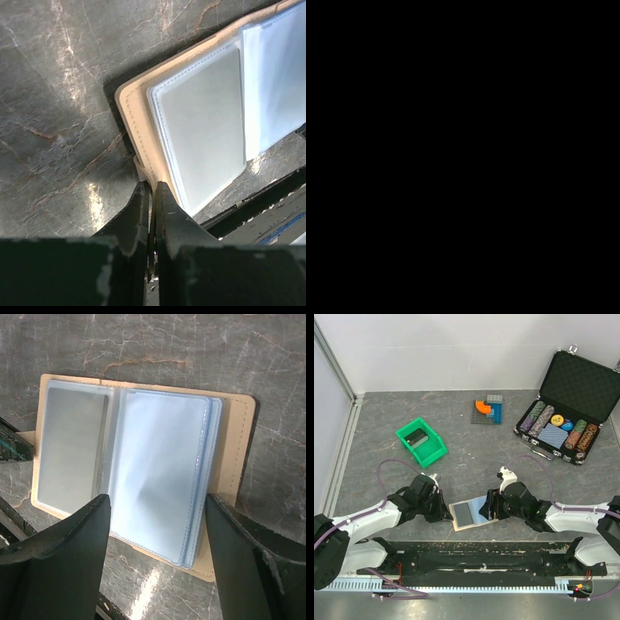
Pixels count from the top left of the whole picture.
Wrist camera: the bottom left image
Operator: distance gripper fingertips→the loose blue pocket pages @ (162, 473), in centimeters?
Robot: approximately 1.8 cm
